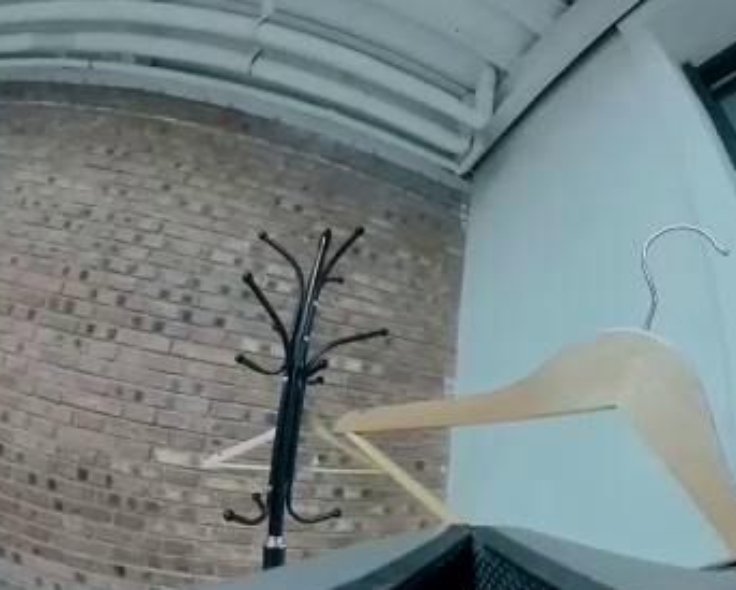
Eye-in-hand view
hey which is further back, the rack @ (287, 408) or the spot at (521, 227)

The spot at (521, 227).

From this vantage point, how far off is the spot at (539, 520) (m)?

0.612 m.

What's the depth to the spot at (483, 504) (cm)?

84.1 cm.

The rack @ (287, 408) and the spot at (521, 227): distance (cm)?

98.5 cm.

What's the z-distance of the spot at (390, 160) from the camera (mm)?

1610 mm.

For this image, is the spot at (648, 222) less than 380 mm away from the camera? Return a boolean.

False

